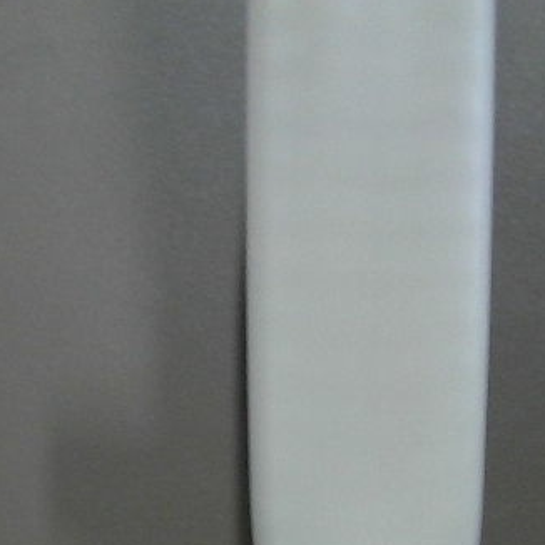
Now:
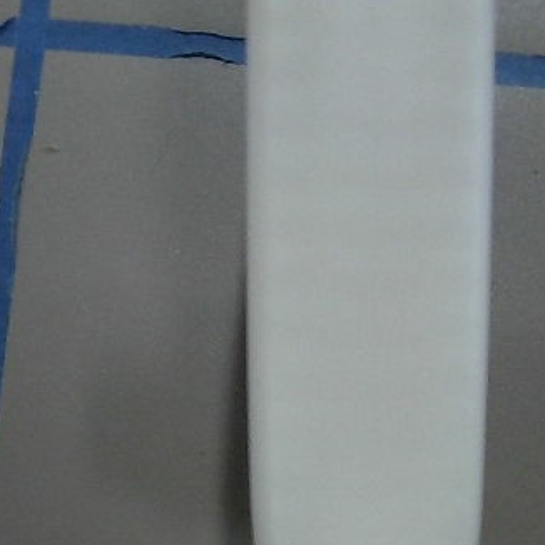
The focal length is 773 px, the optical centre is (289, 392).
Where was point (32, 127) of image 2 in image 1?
out of view
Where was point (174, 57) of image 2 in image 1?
out of view
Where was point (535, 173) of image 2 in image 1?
out of view
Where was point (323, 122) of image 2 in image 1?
moved
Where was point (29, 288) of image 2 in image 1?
out of view
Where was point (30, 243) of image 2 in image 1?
out of view
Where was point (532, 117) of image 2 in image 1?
out of view
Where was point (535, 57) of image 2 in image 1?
out of view
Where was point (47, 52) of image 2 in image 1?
out of view
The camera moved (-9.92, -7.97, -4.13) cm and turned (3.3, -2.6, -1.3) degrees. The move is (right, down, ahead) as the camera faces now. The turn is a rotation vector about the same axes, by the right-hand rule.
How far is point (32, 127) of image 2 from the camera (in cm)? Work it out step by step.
In image 1: out of view, so can't triangulate
Estimated depth ≈ 25.9 cm
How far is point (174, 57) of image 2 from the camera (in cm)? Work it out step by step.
In image 1: out of view, so can't triangulate
Estimated depth ≈ 25.6 cm
